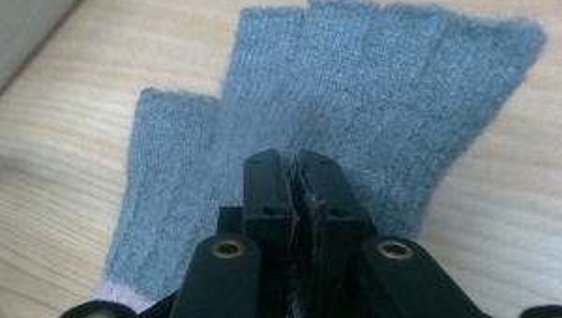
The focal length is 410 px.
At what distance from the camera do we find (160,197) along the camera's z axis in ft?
0.39

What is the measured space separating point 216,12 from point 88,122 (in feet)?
0.30

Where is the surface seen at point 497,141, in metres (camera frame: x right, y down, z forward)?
(0.080, -0.007, 0.159)

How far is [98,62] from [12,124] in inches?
2.19

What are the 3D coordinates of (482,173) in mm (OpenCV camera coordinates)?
(72, 5, 153)

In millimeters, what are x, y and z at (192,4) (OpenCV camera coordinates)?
(-51, -88, 229)

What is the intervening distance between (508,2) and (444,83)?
0.10 m

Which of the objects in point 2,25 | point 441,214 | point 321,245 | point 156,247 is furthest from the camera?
point 2,25

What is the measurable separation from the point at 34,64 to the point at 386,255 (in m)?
0.24

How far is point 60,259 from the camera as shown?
0.522ft

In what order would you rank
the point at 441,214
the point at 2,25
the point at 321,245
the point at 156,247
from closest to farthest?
the point at 321,245, the point at 156,247, the point at 441,214, the point at 2,25

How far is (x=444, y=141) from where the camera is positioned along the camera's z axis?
0.362 ft

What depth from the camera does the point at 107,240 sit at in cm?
16.0

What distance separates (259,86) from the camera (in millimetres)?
125

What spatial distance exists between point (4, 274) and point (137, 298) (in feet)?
0.31

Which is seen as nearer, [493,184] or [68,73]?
[493,184]

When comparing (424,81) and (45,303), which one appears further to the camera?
(45,303)

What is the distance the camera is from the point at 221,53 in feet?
0.67

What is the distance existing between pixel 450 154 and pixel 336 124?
3.1 centimetres

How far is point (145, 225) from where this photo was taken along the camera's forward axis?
117 mm

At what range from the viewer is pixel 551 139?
156 millimetres

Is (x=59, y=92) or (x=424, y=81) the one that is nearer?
(x=424, y=81)

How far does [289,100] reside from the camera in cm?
12.1
